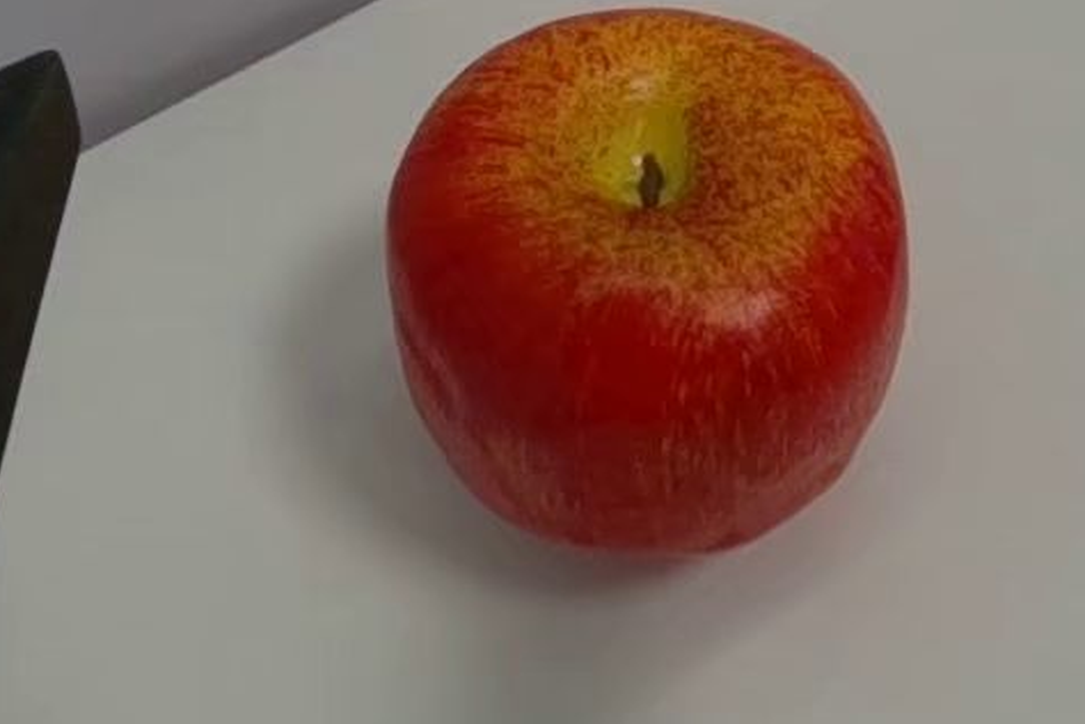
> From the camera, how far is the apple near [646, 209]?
Roughly 203 millimeters.
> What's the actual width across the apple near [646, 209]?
roughly 72 millimeters
